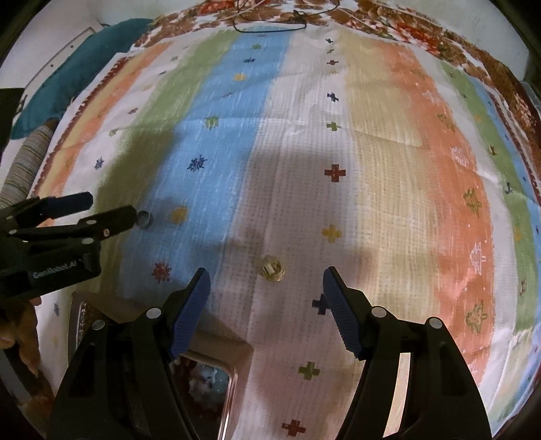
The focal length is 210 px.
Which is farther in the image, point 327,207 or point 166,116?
point 166,116

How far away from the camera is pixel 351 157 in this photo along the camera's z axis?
188mm

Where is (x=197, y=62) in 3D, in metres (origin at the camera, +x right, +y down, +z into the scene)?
(-0.140, -0.308, 0.299)

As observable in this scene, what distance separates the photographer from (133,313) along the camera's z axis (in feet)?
0.46

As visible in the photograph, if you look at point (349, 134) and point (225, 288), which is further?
point (349, 134)

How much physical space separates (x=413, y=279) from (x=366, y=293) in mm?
50

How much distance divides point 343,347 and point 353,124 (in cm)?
22.1

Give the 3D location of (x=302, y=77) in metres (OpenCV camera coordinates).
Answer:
(0.045, -0.201, 0.238)

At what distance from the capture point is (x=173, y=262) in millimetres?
172

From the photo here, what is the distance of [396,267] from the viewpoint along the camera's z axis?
151 mm

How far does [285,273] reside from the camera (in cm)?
15.9

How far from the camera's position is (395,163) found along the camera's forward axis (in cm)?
18.3

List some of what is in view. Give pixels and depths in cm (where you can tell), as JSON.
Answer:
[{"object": "small gold ring", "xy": [273, 268]}, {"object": "striped roll", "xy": [26, 158]}, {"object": "jewelry box", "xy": [243, 348], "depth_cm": 13.2}, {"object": "teal cloth", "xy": [84, 64]}, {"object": "silver ring", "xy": [145, 220]}]

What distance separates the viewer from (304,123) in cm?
20.9

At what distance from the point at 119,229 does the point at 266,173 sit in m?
0.14

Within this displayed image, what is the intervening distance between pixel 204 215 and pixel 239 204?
35 mm

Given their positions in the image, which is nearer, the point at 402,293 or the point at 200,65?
the point at 402,293

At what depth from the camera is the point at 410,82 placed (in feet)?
0.79
